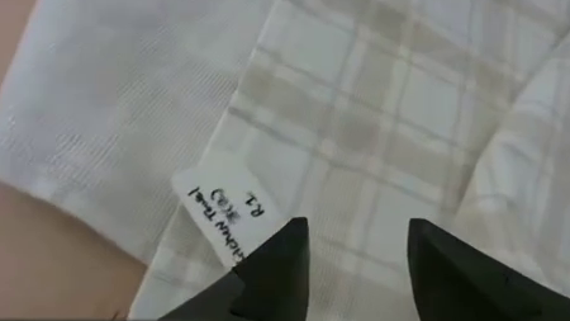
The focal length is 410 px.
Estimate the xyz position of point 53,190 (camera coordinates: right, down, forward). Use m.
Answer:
(-0.087, 0.012, 0.162)

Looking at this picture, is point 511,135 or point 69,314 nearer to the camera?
point 69,314

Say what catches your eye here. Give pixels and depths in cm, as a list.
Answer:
- white label [227,209]: 17.7 cm

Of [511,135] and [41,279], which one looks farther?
[511,135]

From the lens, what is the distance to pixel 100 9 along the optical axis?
19.4 cm

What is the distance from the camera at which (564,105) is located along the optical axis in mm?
233

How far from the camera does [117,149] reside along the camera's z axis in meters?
0.17

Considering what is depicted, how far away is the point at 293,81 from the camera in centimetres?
20.9

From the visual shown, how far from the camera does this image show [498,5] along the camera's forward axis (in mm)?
279

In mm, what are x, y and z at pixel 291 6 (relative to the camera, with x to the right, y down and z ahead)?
(4, -84, 226)

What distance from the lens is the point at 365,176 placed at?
0.20 metres

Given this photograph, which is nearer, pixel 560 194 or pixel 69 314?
pixel 69 314

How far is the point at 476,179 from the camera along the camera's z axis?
0.21 m

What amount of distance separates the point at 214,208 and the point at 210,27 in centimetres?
9.2

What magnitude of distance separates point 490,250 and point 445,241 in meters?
0.13

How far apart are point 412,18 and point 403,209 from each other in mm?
125

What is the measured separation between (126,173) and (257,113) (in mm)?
64

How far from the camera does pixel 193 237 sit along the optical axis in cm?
17.0
